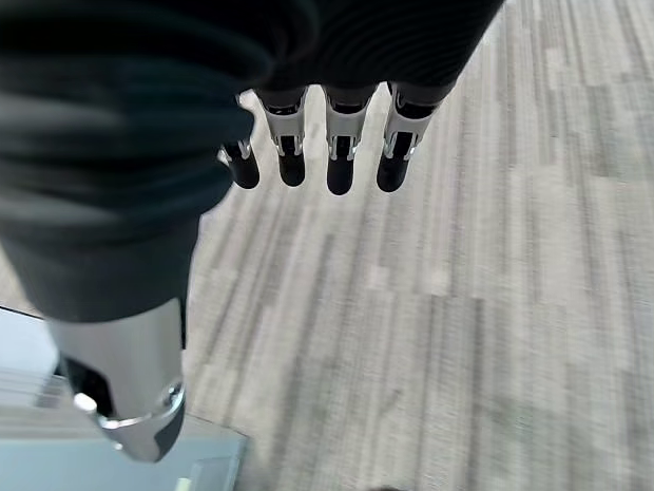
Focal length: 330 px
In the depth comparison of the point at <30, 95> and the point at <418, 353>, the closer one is the point at <30, 95>.
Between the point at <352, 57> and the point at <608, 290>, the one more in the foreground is the point at <352, 57>.
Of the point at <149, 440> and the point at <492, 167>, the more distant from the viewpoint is the point at <492, 167>.
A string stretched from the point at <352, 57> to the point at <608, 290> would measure 23.3in.
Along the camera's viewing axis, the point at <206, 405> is 23.3in out.
